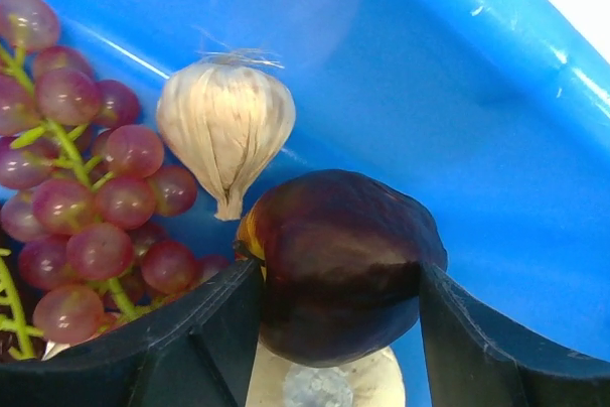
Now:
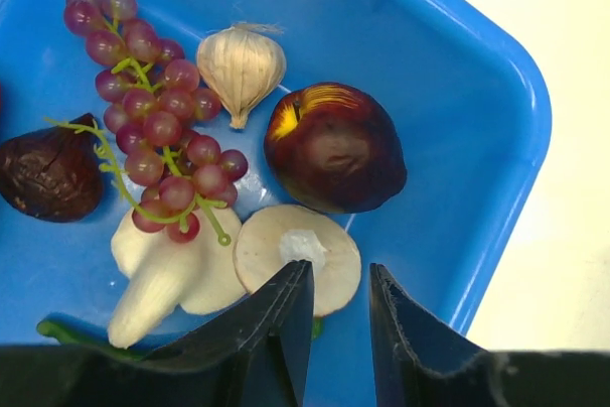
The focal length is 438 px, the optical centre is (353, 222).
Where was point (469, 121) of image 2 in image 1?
[584, 255]
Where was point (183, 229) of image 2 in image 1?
hidden
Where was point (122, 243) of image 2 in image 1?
hidden
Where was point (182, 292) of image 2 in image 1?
out of view
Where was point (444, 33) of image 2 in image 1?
[601, 155]
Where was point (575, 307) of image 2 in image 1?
out of view
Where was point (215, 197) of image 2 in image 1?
hidden
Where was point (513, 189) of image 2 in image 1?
out of view
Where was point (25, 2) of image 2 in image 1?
out of view
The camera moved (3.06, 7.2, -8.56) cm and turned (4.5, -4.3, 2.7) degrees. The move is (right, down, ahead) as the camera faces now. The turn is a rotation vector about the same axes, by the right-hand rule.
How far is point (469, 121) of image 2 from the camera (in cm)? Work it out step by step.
Same point in image 1: (584, 255)
Lens distortion: small
With the camera's turn undone = (584, 255) rotated by (-4.5, 4.3, -2.7) degrees = (632, 280)
Shift in x = 632 - 469 = 163 px
Pixels from centre = 632 - 353 = 279 px
Depth = (focal length * move right - pixels from centre * move ahead) / shift = (438 * 3.06 - 279 * (-8.56)) / 163 = (1340.28 - (-2388.24)) / 163 = 3728.52 / 163 = 22.9 cm
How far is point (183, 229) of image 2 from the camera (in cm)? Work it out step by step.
Same point in image 1: hidden, so can't triangulate
Depth by eye: about 23.1 cm
